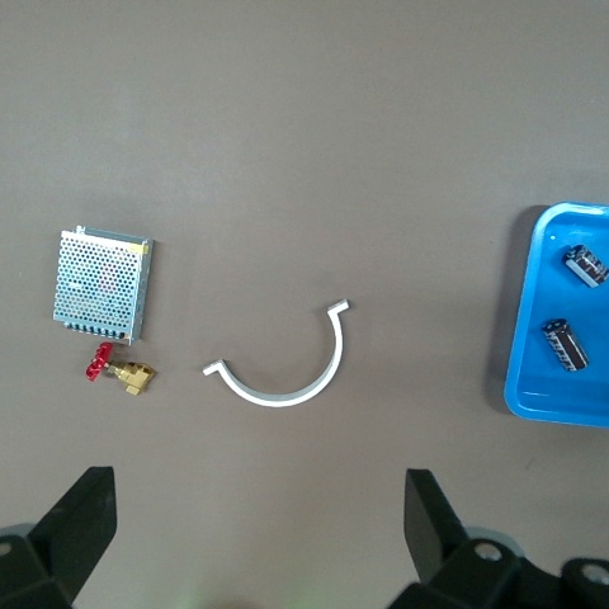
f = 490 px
If I pad the canvas so the perforated metal box at (102, 282) ends up centred, which side needs no padding, left or right?
(A) left
(B) right
(B) right
Would the test x > width / 2 evaluate to true for the perforated metal box at (102, 282)?
(A) no
(B) yes
(A) no
